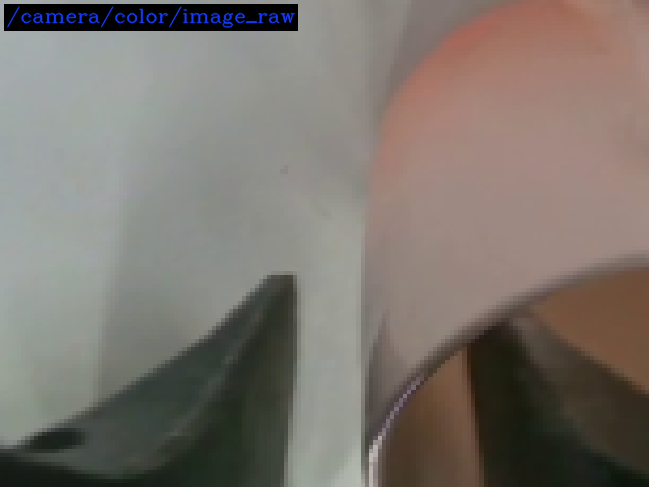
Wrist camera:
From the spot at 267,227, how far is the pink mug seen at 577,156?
about 10.7 cm
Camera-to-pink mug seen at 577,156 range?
about 10.1 cm
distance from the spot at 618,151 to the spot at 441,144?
about 3.4 cm
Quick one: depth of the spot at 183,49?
about 16.7 cm
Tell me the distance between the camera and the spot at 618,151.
about 9.9 cm
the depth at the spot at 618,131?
about 10.2 cm
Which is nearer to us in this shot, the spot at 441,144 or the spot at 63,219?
the spot at 441,144
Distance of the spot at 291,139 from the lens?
about 18.0 cm
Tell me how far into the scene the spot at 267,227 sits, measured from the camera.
about 19.7 cm
